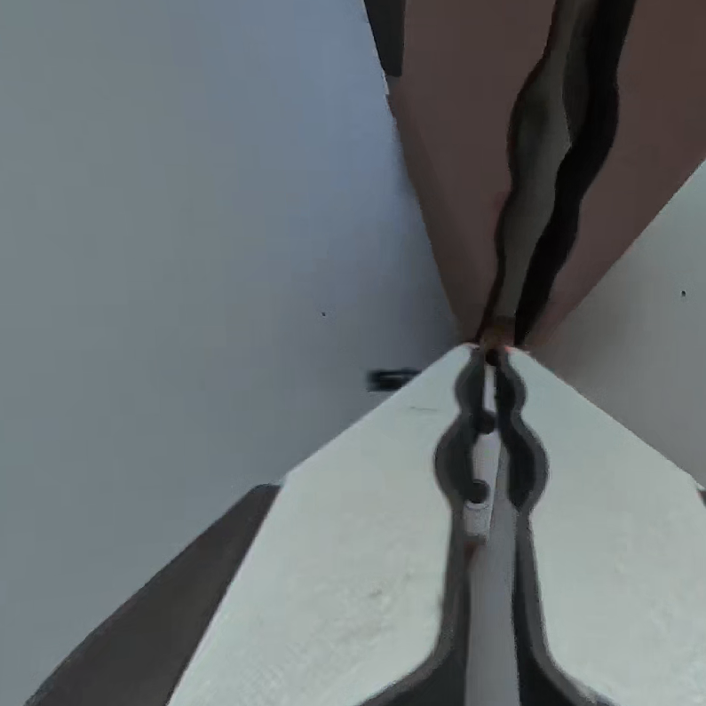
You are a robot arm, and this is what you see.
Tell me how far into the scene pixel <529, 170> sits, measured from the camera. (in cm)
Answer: I'd estimate 17.9 cm.
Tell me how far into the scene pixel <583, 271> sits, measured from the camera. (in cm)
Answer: I'd estimate 14.4 cm.
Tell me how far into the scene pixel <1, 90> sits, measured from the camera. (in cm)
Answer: I'd estimate 20.6 cm.
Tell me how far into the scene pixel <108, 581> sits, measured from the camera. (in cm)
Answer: I'd estimate 17.9 cm.
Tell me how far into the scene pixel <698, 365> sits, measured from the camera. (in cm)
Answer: I'd estimate 16.3 cm.
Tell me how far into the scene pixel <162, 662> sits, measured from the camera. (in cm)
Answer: I'd estimate 7.4 cm.
